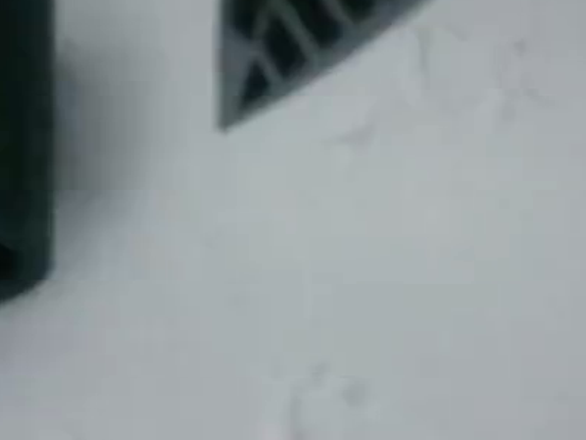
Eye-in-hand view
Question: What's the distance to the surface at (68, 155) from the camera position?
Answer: approx. 13.9 cm

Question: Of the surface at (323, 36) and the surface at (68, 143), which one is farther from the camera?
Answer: the surface at (68, 143)

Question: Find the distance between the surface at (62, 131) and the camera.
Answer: approx. 13.7 cm

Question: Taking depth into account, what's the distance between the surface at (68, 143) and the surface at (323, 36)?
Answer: approx. 7.9 cm

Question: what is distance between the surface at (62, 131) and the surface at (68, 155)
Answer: approx. 0.5 cm

